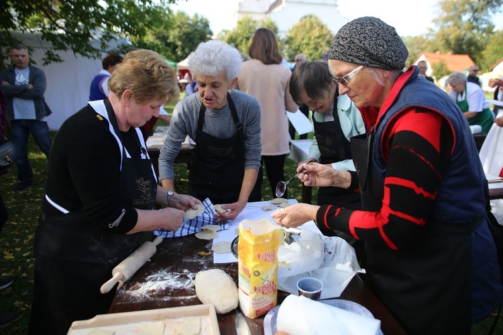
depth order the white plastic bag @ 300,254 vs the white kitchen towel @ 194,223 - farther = white kitchen towel
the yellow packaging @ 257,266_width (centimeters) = 8.3
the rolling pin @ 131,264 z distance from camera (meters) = 1.129
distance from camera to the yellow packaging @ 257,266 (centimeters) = 90.0
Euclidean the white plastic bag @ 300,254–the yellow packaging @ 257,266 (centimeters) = 24.4
